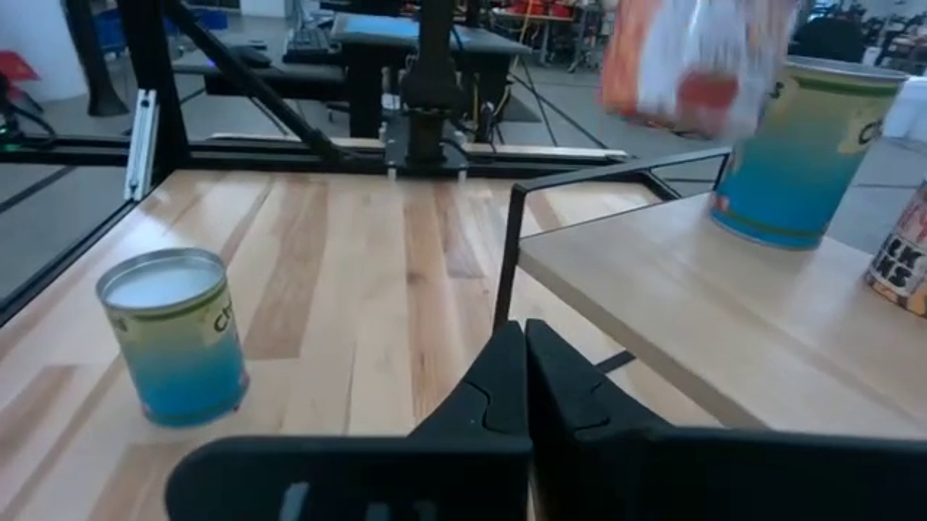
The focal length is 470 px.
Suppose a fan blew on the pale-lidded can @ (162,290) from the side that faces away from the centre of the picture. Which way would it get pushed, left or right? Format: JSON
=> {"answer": "right"}
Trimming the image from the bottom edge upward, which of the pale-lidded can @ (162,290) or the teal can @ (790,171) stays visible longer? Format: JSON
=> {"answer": "the teal can"}
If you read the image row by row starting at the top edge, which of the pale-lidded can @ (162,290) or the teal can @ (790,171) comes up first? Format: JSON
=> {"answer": "the teal can"}
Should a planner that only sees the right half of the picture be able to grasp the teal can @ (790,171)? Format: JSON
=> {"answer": "yes"}
